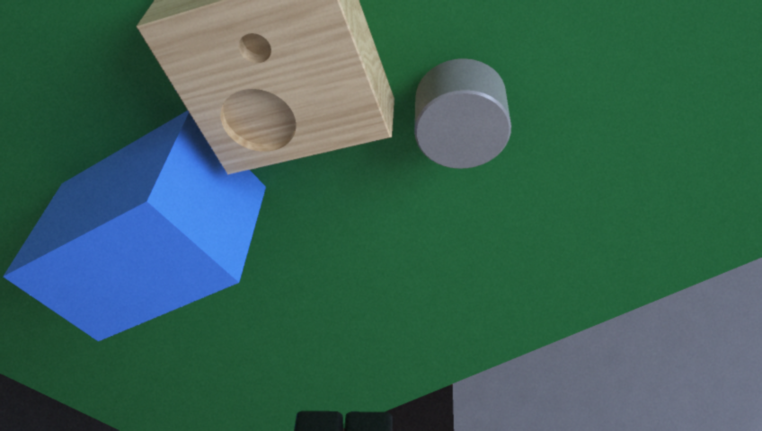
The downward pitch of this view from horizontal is 47°.
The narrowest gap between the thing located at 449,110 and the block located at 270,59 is 0.3 inches.
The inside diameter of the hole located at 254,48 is 0.4 inches.
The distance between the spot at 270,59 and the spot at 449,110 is 2.4 inches.
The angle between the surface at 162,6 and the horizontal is 90°.
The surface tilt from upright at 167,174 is 0°.
